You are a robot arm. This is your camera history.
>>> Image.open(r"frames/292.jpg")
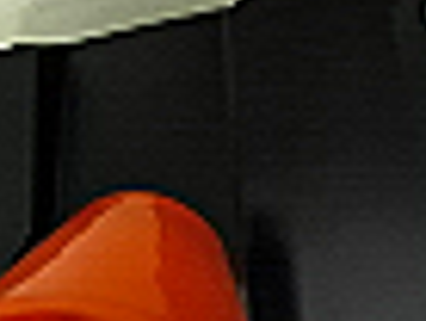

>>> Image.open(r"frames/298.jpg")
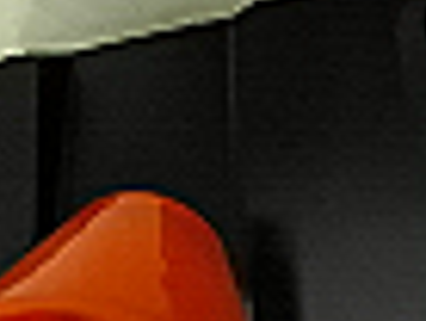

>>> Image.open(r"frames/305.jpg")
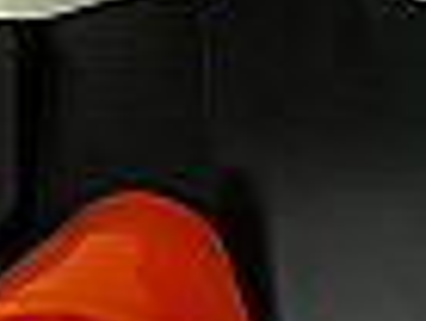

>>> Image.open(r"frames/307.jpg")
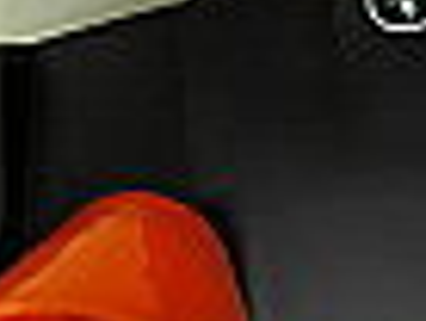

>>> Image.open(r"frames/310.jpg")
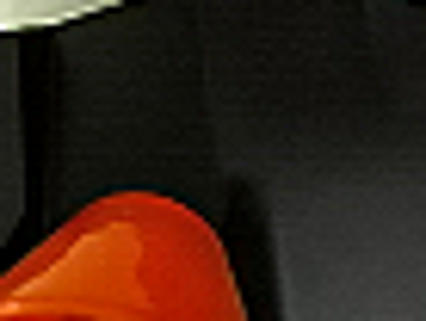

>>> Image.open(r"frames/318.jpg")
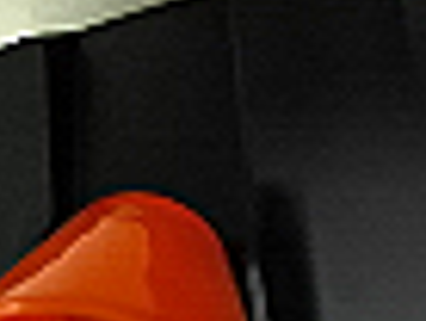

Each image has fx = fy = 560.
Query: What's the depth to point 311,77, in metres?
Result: approximately 0.421m
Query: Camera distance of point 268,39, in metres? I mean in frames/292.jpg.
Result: approximately 0.440m
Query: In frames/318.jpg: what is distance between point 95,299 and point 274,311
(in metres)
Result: approximately 0.293m
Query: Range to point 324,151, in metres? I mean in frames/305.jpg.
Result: approximately 0.412m
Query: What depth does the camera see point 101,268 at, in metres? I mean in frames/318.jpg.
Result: approximately 0.153m
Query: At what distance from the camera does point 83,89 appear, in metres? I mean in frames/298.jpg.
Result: approximately 0.558m
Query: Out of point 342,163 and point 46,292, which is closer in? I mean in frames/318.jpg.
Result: point 46,292
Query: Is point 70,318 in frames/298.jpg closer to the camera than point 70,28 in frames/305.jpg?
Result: yes
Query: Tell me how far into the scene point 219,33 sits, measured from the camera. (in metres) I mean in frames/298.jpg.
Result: approximately 0.511m
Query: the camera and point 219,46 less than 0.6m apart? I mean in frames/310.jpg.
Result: yes
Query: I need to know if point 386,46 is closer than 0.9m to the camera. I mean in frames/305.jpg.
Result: yes
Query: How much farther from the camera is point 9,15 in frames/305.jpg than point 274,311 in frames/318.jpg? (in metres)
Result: 0.448m
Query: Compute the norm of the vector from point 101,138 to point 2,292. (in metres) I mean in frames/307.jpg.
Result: approximately 0.413m
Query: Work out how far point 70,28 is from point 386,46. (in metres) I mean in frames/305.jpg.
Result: approximately 0.313m
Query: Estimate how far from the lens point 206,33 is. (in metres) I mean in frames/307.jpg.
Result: approximately 0.459m
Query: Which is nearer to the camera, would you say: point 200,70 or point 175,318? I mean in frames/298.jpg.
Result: point 175,318
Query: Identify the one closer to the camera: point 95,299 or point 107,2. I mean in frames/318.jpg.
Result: point 95,299
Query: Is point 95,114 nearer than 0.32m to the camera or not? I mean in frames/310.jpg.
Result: no
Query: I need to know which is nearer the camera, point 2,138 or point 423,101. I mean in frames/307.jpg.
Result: point 423,101
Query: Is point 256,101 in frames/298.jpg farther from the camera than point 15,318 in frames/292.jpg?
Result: yes
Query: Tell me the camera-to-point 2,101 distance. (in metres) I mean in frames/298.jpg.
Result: approximately 0.535m
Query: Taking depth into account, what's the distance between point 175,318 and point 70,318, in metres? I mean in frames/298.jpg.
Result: approximately 0.041m
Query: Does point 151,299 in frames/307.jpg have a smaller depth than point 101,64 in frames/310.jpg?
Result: yes
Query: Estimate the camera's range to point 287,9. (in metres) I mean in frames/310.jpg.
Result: approximately 0.430m
